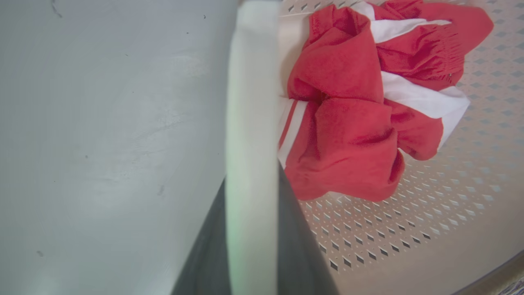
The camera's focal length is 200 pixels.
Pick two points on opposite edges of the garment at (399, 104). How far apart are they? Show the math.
Actual span: about 18.0 cm
Edges: (287, 91), (463, 112)
Span in pixels = sqrt((463 - 287)^2 + (112 - 91)^2) = 177 px
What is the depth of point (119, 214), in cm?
22.9
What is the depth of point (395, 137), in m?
0.158
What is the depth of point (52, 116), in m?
0.205
